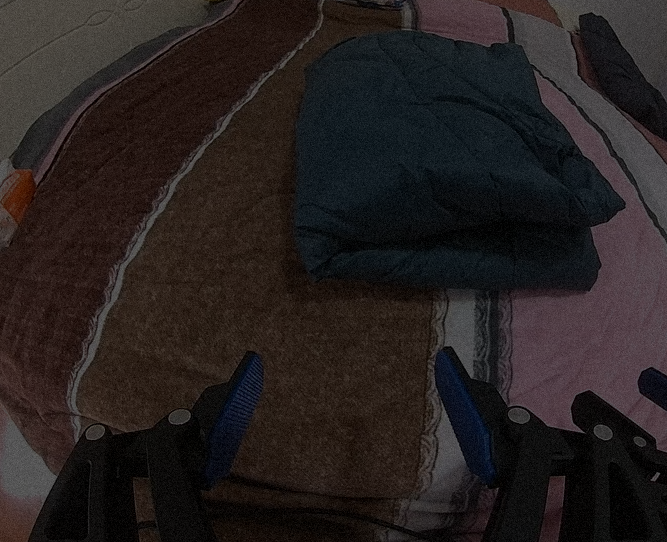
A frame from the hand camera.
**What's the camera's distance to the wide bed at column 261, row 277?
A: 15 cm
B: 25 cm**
B

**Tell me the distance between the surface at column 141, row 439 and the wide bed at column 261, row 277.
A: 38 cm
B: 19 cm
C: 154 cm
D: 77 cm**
B

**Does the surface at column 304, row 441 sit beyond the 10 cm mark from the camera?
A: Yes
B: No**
A

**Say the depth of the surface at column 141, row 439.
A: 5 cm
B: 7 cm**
B

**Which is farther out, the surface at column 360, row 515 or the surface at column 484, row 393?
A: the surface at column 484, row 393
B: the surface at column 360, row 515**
B

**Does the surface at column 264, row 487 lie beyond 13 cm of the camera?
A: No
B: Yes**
B

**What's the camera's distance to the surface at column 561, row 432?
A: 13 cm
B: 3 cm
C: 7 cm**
C

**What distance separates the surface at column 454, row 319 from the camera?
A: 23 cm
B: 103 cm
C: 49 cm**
A

